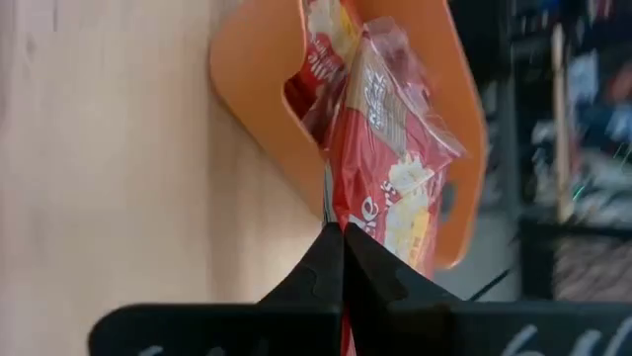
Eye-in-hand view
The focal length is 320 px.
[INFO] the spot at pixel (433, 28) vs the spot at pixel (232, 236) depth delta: 5.4 centimetres
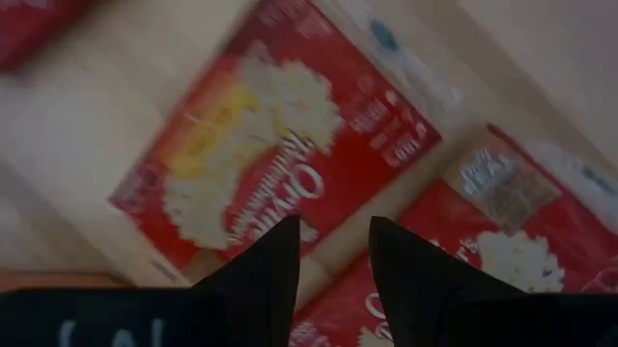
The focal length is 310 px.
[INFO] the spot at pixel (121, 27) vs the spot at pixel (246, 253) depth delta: 9.9 centimetres
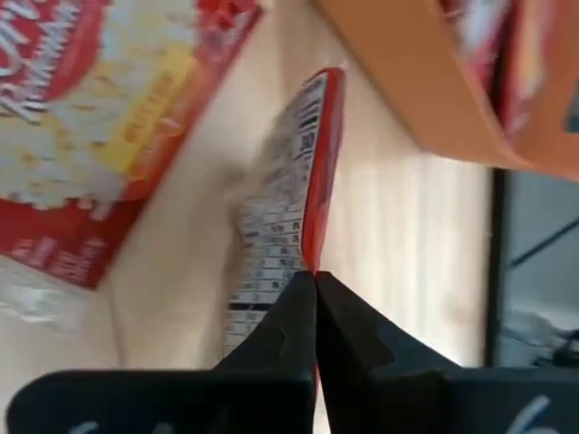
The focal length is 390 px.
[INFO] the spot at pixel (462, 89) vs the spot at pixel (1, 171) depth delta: 8.2 centimetres
